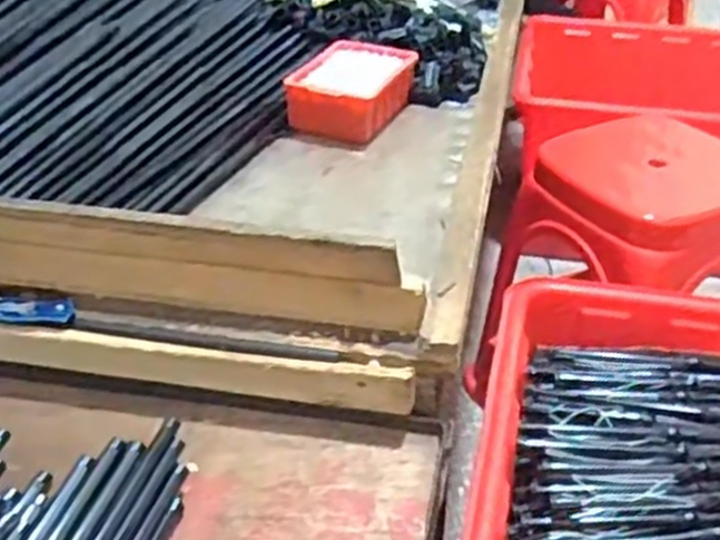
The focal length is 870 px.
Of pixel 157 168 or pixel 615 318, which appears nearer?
pixel 157 168

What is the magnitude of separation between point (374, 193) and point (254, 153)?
0.14m

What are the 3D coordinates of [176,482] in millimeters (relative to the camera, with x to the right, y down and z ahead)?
(-115, 134, 553)

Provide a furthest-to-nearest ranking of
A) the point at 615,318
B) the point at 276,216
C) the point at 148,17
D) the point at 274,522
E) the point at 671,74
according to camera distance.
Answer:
the point at 671,74 → the point at 615,318 → the point at 148,17 → the point at 276,216 → the point at 274,522

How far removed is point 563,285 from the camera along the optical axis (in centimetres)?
116.8

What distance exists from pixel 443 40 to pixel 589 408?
1.594 feet

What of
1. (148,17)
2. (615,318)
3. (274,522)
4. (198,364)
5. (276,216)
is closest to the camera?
(274,522)

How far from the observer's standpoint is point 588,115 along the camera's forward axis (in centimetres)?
164.5

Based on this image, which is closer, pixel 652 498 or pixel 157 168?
pixel 157 168

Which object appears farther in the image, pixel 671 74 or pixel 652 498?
pixel 671 74

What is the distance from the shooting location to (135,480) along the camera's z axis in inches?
21.35

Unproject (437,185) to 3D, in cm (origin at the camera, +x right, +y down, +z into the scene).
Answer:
(7.3, -7.9, 81.0)

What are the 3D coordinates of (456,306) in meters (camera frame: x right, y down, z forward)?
(0.069, 0.026, 0.623)

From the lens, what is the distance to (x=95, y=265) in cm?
66.3

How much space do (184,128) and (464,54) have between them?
1.197ft

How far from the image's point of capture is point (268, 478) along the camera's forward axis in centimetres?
57.3

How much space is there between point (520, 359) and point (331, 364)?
522 mm

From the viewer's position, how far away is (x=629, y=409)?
3.486ft

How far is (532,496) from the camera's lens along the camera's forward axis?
0.99 metres

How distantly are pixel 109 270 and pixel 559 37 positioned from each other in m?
1.57

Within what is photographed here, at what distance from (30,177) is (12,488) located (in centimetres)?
27.1

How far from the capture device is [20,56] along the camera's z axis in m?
0.80

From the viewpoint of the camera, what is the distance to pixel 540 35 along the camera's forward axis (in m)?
2.00
